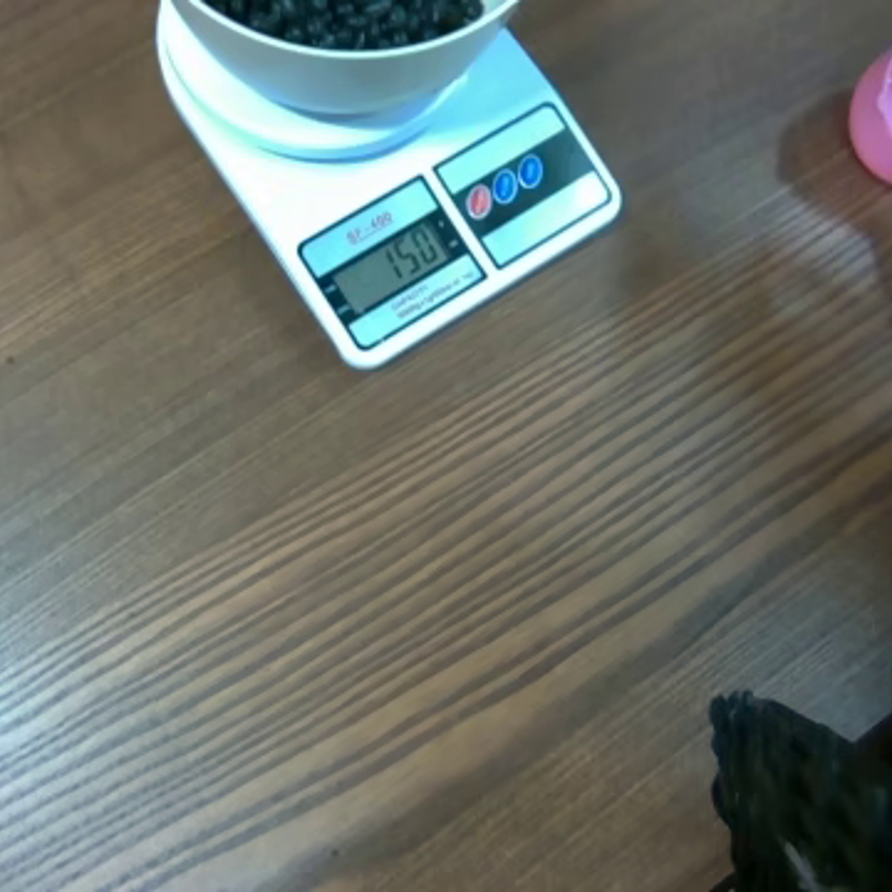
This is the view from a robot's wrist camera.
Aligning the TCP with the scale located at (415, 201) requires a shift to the right.
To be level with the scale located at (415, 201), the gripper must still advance 295 mm.
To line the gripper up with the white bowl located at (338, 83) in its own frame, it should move 8 mm left and 63 mm up.
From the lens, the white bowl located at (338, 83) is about 293 mm away.
